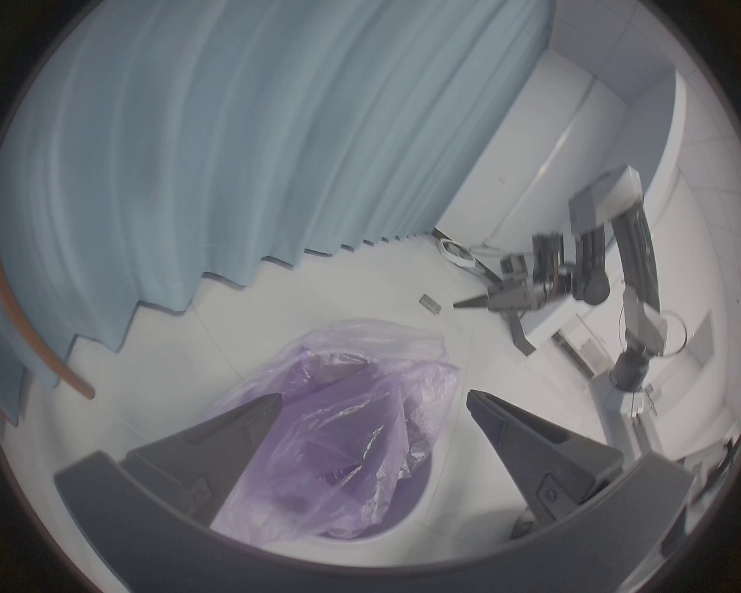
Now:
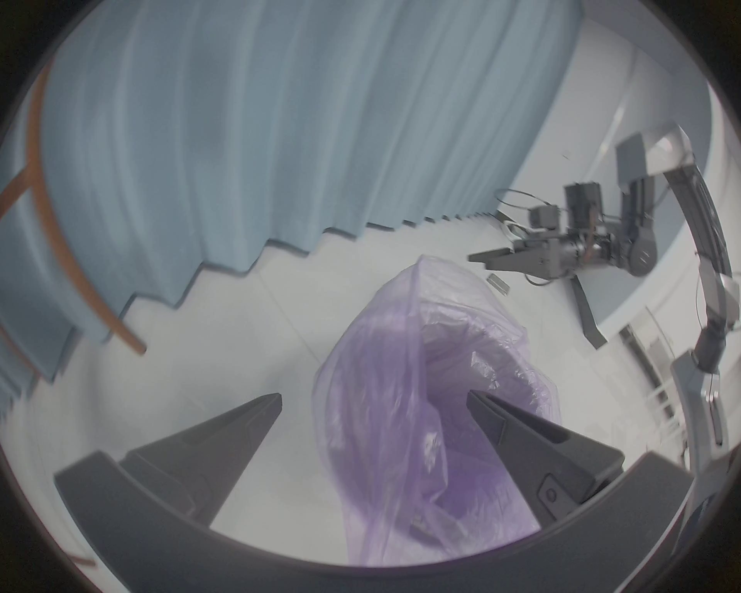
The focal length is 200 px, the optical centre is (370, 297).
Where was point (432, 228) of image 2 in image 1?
[370, 250]
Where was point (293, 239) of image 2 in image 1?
[229, 274]
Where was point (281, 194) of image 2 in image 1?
[216, 230]
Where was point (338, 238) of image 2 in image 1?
[275, 266]
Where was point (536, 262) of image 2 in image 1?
moved
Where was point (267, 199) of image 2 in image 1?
[203, 235]
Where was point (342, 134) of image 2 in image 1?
[280, 168]
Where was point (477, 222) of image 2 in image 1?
[415, 241]
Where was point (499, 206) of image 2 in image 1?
[436, 225]
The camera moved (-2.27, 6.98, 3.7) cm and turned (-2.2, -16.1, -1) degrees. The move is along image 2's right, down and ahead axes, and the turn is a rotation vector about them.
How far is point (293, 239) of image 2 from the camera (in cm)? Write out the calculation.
Match in image 1: (229, 274)
Lens distortion: too large to triangulate
Depth: about 51.3 cm
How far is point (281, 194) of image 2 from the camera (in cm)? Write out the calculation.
Match in image 1: (216, 230)
Lens distortion: too large to triangulate
Depth: about 42.2 cm
